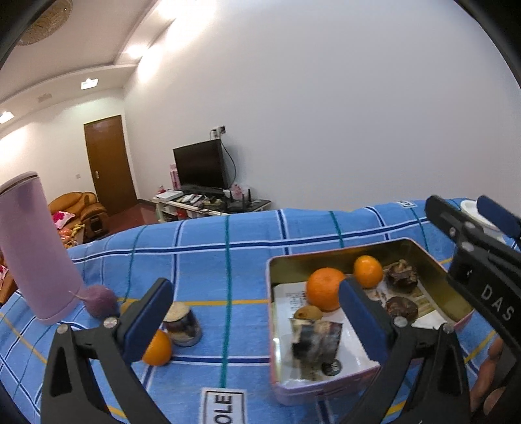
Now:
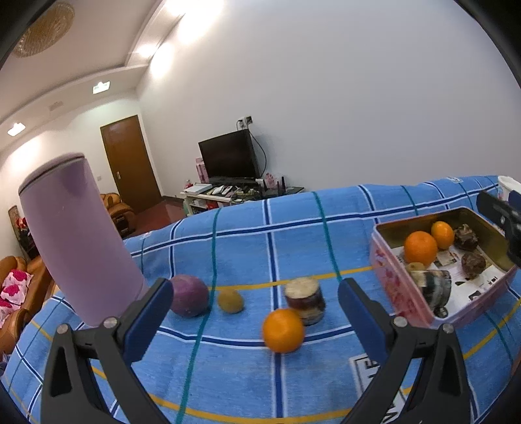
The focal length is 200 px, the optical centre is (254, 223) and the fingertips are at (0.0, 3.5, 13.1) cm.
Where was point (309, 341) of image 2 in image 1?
[177, 360]
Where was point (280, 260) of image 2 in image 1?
[181, 281]
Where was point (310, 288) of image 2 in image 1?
[179, 313]
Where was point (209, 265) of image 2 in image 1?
[126, 278]
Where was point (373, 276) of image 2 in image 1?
[265, 311]
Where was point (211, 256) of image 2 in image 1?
[128, 270]
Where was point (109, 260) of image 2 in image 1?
[51, 266]
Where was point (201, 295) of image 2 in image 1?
[107, 305]
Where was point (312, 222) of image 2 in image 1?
[217, 247]
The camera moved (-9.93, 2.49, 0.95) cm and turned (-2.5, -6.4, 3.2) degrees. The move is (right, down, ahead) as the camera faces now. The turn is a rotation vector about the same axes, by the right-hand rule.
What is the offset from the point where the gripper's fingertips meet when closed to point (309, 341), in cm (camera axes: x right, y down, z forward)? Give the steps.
In image 1: (177, 360)
Lens distortion: too large to triangulate
Estimated depth ≈ 15.2 cm
Right of the camera ≈ 4.9 cm
Down from the camera ≈ 10.6 cm
From the fingertips = (right, down, depth) - fingertips = (4.9, 10.6, 15.2) - (0.0, 3.5, 13.1) = (4.9, 7.1, 2.1) cm
Between the fingers? no
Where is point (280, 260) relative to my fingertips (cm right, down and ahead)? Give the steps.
In image 1: (181, 281)
Lens distortion: too large to triangulate
Estimated depth ≈ 25.2 cm
Right of the camera = (x - centre x) * depth / focal length = (280 - 254) * 25.2 / 200 = 3.3 cm
Down from the camera = (y - centre y) * depth / focal length = (260 - 223) * 25.2 / 200 = 4.7 cm
From the fingertips = (right, down, depth) - fingertips = (3.3, 4.7, 25.2) - (0.0, 3.5, 13.1) = (3.3, 1.2, 12.1) cm
Between the fingers? no
